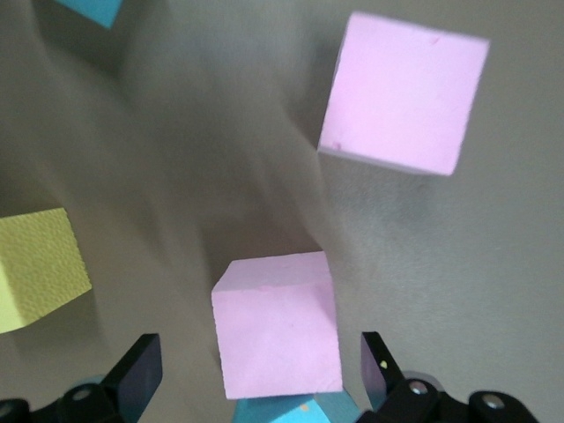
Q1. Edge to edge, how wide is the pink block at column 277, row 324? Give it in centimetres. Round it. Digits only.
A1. 6

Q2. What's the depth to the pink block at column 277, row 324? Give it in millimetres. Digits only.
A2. 167

